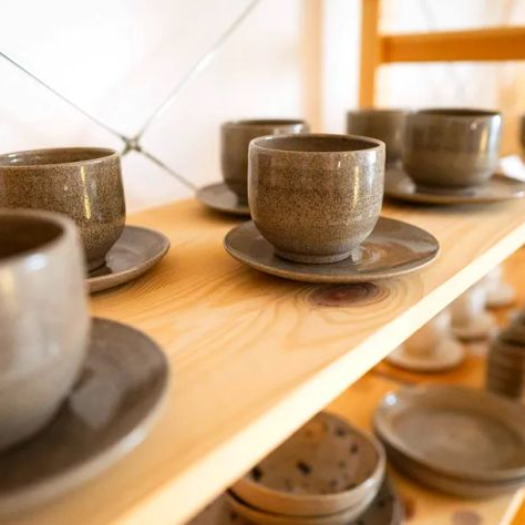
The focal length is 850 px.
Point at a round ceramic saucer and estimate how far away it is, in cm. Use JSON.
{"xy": [358, 268], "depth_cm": 54.9}
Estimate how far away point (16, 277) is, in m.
0.407
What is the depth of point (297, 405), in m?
0.465
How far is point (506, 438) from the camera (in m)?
0.882
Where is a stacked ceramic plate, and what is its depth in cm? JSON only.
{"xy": [462, 440], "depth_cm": 89.1}
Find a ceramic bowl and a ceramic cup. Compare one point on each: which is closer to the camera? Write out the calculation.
Ceramic bowl: at (317, 471), depth: about 81.8 cm
Ceramic cup: at (64, 191), depth: about 52.9 cm
Compare the depths: 52.9 < 81.8
Closer to the camera: ceramic cup
